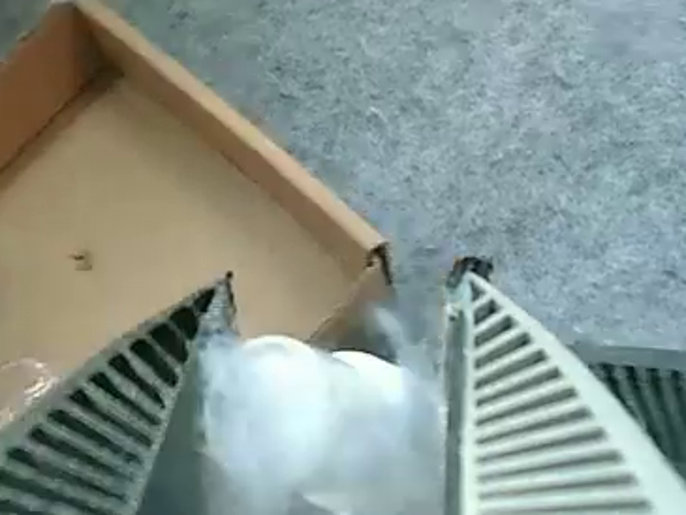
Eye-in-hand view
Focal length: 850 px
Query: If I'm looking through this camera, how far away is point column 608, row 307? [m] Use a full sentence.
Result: From where the picture was taken, point column 608, row 307 is about 0.274 m away.
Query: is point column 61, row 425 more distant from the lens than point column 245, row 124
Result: no
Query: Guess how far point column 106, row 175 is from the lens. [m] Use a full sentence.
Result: Point column 106, row 175 sits 0.317 m from the camera.
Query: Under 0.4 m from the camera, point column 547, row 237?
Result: yes
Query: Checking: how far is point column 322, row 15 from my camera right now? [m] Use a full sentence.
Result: The camera is separated from point column 322, row 15 by 0.324 m.
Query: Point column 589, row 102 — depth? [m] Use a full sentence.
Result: From the lens, point column 589, row 102 is about 0.295 m away.
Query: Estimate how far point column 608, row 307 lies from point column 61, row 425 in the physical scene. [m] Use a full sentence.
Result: Between point column 61, row 425 and point column 608, row 307, the distance is 0.210 m.
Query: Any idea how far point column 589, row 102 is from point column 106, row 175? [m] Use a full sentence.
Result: In the real scene, point column 589, row 102 and point column 106, row 175 are separated by 0.176 m, point to point.
